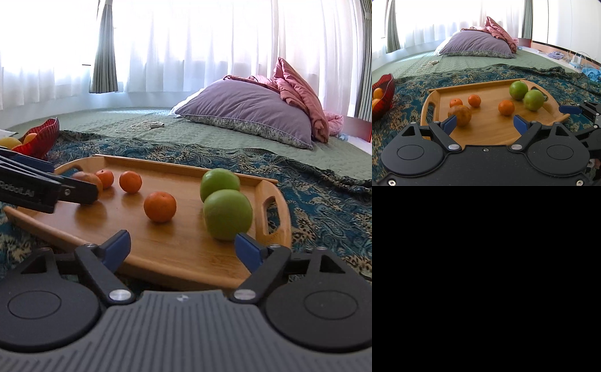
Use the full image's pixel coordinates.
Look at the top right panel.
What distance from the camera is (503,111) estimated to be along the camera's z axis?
248mm

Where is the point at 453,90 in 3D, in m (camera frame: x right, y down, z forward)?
(-0.110, 0.000, 0.347)

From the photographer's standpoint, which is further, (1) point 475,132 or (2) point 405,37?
(2) point 405,37

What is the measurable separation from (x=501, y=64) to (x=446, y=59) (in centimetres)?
45.6

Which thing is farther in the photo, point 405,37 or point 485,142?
point 405,37

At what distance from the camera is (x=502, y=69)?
1.882 feet

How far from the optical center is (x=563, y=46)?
971mm

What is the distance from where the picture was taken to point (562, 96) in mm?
339

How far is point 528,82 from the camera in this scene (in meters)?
0.373

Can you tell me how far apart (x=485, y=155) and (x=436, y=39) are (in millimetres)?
1627

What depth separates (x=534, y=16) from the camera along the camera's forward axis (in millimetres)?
1289

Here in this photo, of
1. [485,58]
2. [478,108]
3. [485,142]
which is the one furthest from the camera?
[485,58]

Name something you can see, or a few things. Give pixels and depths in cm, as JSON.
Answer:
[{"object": "brownish fruit", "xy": [460, 115], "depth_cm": 20.1}, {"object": "tray", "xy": [486, 133], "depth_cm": 21.3}]

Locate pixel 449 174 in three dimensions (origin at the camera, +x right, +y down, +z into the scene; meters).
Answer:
(-0.018, 0.040, 0.037)

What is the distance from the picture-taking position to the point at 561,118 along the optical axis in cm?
21.4

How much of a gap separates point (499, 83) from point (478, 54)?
1.868 ft

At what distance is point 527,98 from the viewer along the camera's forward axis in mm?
261

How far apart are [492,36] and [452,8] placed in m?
0.874
